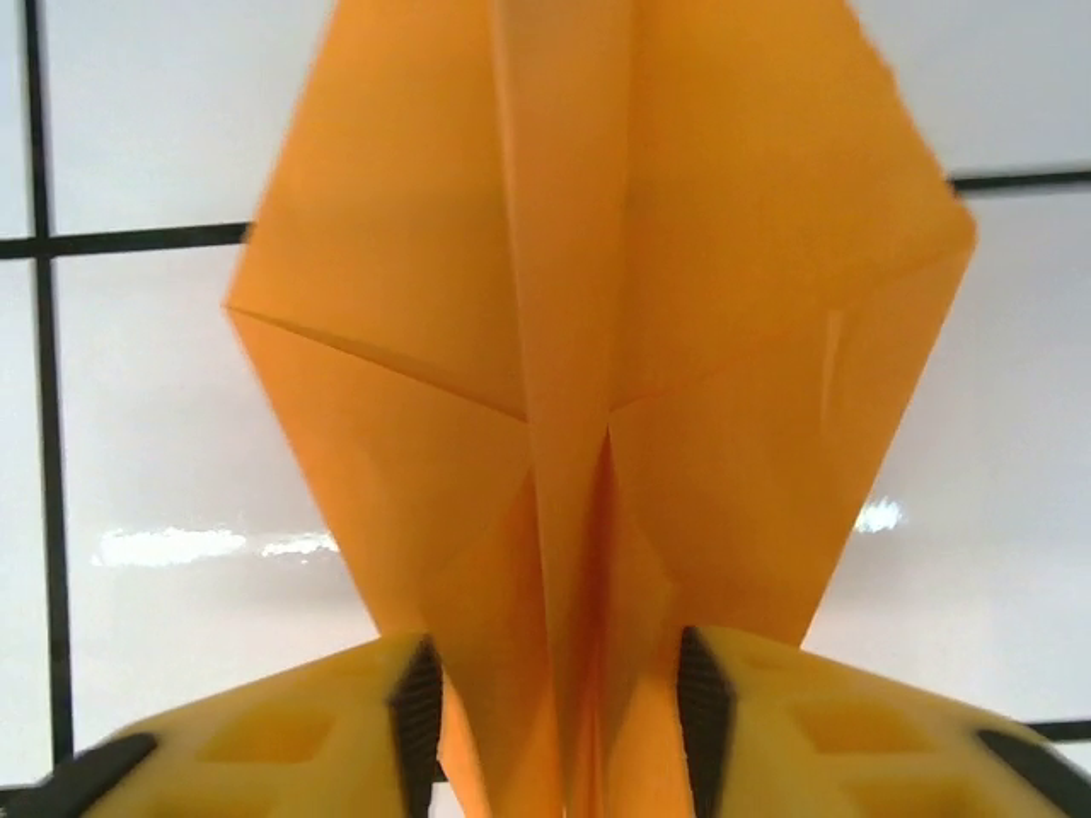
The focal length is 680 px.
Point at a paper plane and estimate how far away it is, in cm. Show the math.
Position in the image: (595, 341)
Edges: (275, 409), (904, 409)
Size in the image = 904 - 275 = 629 px
True size ≈ 11.4 cm
Distance from the camera = focal length · true size / size in the image = 680 · 11.4 / 629 = 12.3 cm
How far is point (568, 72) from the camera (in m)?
0.118
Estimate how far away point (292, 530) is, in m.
0.122
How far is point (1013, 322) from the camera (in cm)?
12.2
